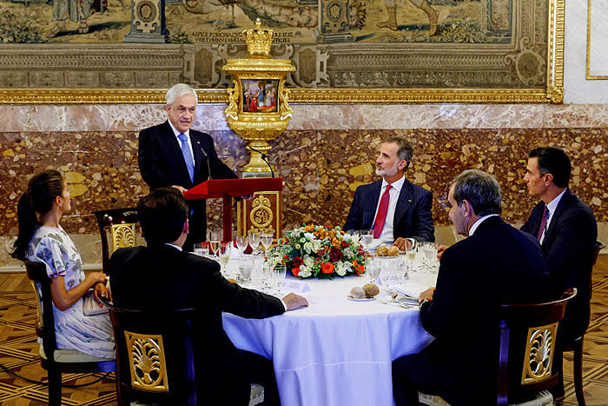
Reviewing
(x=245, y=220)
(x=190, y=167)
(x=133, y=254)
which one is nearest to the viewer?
(x=133, y=254)

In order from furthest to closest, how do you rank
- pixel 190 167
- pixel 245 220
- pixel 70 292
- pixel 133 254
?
1. pixel 245 220
2. pixel 190 167
3. pixel 70 292
4. pixel 133 254

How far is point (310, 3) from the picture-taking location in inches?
283

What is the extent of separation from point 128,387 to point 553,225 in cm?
232

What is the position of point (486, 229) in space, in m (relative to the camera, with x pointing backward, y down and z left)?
(-2.68, 0.10, -0.73)

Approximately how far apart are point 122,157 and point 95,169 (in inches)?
12.3

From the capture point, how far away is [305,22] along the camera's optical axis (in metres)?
7.21

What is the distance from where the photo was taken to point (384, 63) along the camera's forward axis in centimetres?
730

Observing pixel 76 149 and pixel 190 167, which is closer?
pixel 190 167

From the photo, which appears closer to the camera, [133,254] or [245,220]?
[133,254]

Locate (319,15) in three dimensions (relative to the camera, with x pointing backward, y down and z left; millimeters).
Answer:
(-7203, -2001, -162)

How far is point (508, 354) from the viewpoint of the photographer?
247cm

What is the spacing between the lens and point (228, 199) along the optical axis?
156 inches

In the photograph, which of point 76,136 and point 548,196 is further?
point 76,136

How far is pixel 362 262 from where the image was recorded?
11.3ft

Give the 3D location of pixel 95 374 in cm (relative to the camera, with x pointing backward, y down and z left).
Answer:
(-433, 110, 133)

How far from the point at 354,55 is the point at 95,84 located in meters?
2.76

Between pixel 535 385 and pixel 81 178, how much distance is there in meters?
5.67

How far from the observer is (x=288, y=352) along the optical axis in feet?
9.08

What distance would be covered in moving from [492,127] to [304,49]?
2274mm

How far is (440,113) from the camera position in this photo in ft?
24.5

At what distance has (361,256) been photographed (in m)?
3.46

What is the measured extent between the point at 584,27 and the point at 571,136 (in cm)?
121
